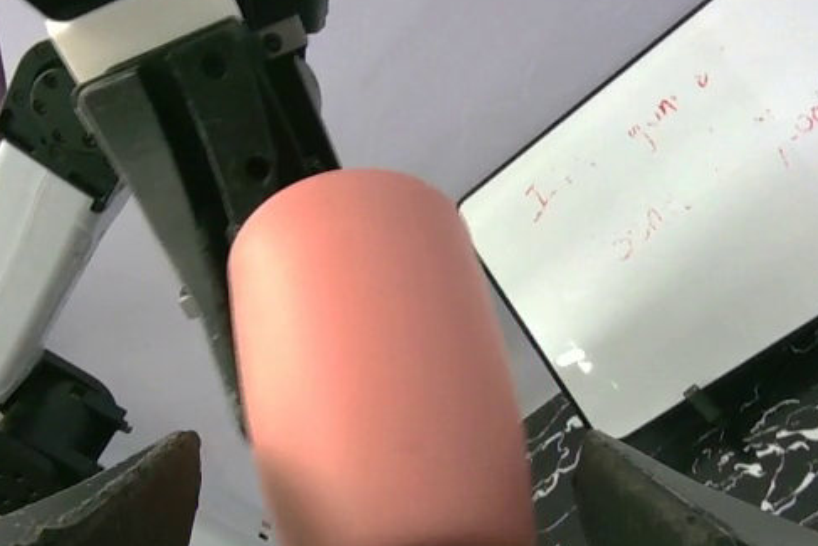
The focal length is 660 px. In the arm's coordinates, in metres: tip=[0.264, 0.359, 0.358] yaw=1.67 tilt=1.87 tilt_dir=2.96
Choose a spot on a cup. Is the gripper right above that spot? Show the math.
Cup: at (375, 392)
Where the gripper would land: (381, 444)
Offset right in the picture ≈ 0.010 m
Offset up in the picture ≈ -0.004 m
Picture right, in the arm's axes = (cos(yaw), sin(yaw)) = (cos(1.67), sin(1.67)) = (-0.099, 0.995)
Picture up, in the arm's axes = (-sin(yaw), cos(yaw)) = (-0.995, -0.099)
Move = offset right * picture right + offset up * picture up = 0.010 * (-0.099, 0.995) + (-0.004) * (-0.995, -0.099) = (0.003, 0.010) m
Goal = tip + move = (0.264, 0.359) + (0.003, 0.010) = (0.267, 0.369) m
Distance to move = sqrt(0.003^2 + 0.010^2) = 0.010 m
Lined up (within 0.02 m)? 0.010 < 0.02, so yes
